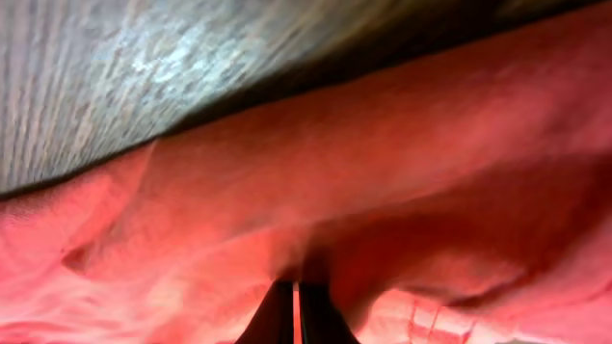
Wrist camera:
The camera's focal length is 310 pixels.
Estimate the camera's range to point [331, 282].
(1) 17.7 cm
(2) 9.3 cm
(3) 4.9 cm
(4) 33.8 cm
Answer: 2
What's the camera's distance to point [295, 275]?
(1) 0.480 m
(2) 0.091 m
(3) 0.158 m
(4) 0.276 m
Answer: 2
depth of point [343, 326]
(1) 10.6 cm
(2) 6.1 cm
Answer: 2
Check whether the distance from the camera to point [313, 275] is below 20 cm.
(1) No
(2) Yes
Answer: 2
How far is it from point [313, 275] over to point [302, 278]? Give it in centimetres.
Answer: 0.4 cm.
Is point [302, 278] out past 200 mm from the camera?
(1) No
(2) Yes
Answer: 1
